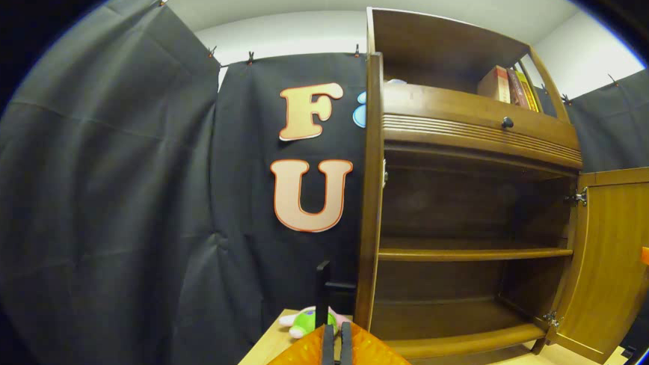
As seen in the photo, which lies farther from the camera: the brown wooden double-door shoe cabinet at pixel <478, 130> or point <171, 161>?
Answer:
Point <171, 161>
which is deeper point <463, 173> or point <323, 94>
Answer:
Point <323, 94>
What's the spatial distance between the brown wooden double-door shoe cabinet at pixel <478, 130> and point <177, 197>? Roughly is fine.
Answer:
About 36 in
